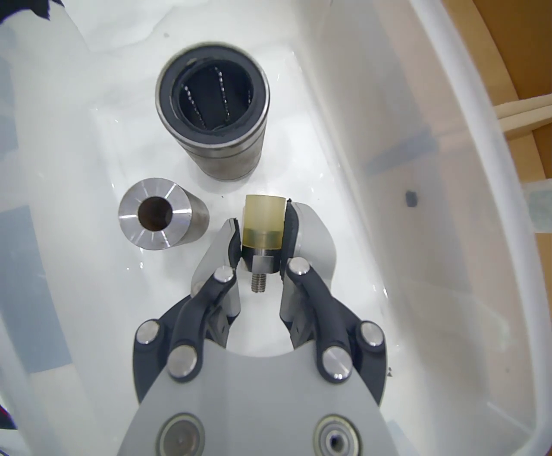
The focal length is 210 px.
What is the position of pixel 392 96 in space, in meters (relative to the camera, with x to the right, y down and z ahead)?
(0.069, -0.068, 0.108)

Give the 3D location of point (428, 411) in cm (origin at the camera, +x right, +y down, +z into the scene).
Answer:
(13.7, 16.0, 15.4)

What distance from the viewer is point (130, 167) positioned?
0.504 ft

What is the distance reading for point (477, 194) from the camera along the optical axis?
0.271ft

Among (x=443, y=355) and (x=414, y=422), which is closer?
(x=443, y=355)

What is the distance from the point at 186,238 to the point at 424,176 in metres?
0.133

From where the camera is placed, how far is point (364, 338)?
0.219 ft

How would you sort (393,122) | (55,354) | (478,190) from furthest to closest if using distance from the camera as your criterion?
(55,354) > (393,122) > (478,190)

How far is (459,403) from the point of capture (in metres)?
0.125

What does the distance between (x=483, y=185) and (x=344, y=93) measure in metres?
0.106

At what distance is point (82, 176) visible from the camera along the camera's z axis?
0.495 feet

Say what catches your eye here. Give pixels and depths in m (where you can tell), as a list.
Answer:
- bin (436, 143): 0.094 m
- short steel sleeve (161, 214)
- larger dark linear bearing (213, 107): 0.121 m
- small yellowish rubber bumper (262, 221): 0.111 m

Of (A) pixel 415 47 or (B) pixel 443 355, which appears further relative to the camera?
(B) pixel 443 355

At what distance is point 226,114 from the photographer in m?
0.131

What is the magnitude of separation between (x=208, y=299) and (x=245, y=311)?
3.51 inches

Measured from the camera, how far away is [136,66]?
0.509 ft

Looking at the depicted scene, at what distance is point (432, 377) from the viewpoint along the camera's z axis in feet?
0.472

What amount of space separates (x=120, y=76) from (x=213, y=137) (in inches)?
5.37
